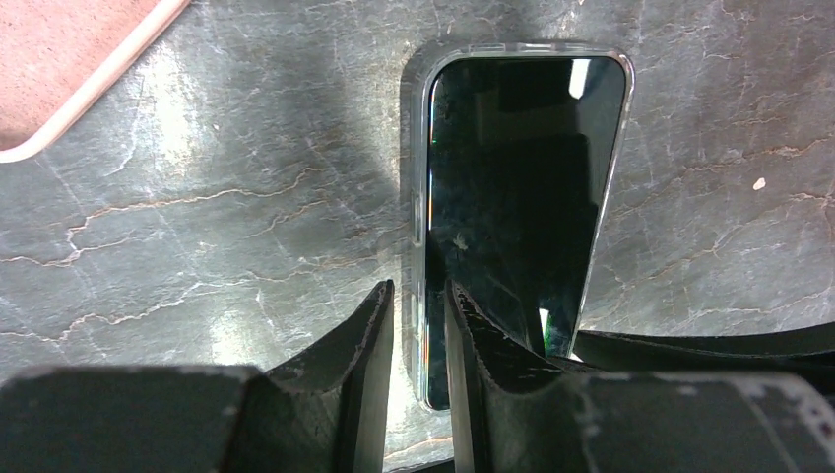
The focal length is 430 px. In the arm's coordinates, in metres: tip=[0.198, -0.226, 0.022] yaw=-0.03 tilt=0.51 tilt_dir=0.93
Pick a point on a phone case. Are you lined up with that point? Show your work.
Phone case: pixel (433, 58)
Where the gripper would land: (414, 281)
Error right in the image ≈ 0.008 m
Error up in the image ≈ 0.074 m
Image right, in the arm's axes = (cos(yaw), sin(yaw)) = (cos(-0.03), sin(-0.03)) = (1.000, -0.030)
Image up, in the arm's axes = (-sin(yaw), cos(yaw)) = (0.030, 1.000)
Move = error right × image right + error up × image up = 0.008 × (1.000, -0.030) + 0.074 × (0.030, 1.000) = (0.010, 0.074) m
Goal = tip + move = (0.198, -0.226) + (0.010, 0.074) = (0.208, -0.152) m
Distance to move = √(0.010² + 0.074²) = 0.075 m
Lined up (within 0.02 m)? 0.075 ≥ 0.02, so no
